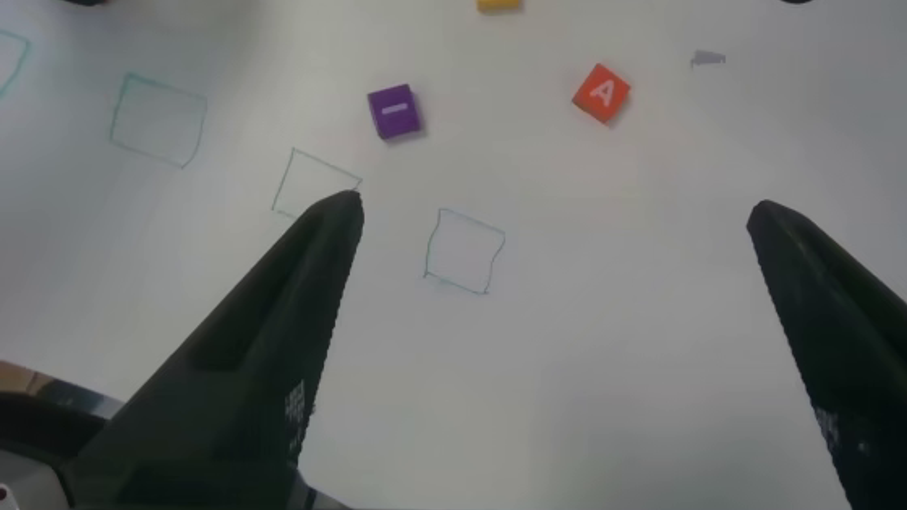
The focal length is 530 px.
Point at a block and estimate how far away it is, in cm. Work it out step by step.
Location: (603, 93)
Edges: (589, 112), (615, 75)
Size in pixels = sqrt((615 - 589)^2 + (112 - 75)^2) = 45 px
Actual size ≈ 3.2 cm
Distance = focal length * actual size / size in pixels = 530 * 3.2 / 45 = 37.7 cm
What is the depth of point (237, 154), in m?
0.364
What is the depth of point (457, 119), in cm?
37.9
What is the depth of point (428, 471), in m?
0.367
